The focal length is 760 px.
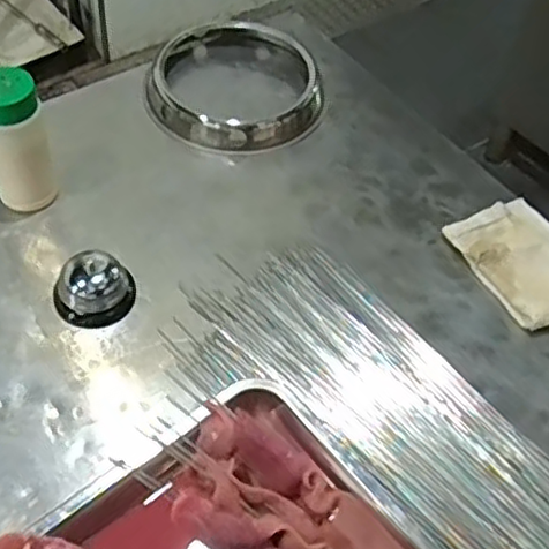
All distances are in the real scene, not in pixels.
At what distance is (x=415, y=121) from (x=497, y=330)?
0.997 feet

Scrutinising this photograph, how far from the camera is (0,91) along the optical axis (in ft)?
2.375

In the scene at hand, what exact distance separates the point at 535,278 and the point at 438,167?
180mm

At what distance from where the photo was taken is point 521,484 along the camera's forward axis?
2.216ft

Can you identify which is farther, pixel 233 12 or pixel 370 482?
pixel 233 12

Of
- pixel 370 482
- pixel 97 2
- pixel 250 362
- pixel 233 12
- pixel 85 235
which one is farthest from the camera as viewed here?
pixel 233 12

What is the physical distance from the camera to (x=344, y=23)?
2.394 m

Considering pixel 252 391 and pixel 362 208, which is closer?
pixel 252 391

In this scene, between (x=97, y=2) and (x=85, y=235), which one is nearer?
(x=85, y=235)

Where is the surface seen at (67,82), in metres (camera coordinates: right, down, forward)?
(-0.600, -0.557, 2.151)

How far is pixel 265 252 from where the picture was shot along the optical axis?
82.1cm

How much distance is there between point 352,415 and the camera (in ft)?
2.297

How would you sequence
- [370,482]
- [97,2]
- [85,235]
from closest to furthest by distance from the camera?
[370,482]
[85,235]
[97,2]

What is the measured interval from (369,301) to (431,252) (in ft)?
0.363

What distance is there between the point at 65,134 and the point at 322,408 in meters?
0.456

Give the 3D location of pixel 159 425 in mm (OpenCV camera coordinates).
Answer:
(-105, 138, 694)

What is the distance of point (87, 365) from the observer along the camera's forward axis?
0.722 meters

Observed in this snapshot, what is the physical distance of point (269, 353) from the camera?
73.3cm

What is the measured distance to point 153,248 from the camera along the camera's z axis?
0.805 metres

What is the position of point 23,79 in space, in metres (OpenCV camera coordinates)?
(-0.249, -0.194, 0.734)

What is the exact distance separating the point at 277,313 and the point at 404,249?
0.174m

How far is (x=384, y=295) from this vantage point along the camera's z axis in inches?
31.39

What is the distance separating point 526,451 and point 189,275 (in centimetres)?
36.7
